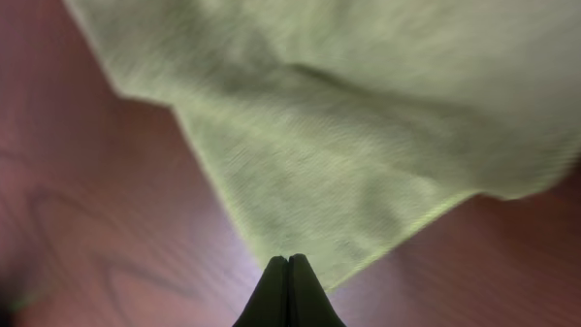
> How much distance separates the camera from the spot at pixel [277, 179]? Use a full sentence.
In camera coordinates, the spot at pixel [277, 179] has a depth of 18.3 cm.
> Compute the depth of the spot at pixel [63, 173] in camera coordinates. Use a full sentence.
The spot at pixel [63, 173] is at a depth of 27.0 cm.
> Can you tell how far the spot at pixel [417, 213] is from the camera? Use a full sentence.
The camera is separated from the spot at pixel [417, 213] by 15.2 cm.
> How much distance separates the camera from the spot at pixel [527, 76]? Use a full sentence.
In this image, the depth of the spot at pixel [527, 76] is roughly 13.2 cm.
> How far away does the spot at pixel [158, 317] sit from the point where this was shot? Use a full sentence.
The depth at the spot at pixel [158, 317] is 23.3 cm.
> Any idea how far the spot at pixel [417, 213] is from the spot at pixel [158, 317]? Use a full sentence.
Measured in 3D, the distance from the spot at pixel [417, 213] to the spot at pixel [158, 317] is 20.2 cm.
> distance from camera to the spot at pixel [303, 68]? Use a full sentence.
The spot at pixel [303, 68] has a depth from the camera of 17.2 cm.
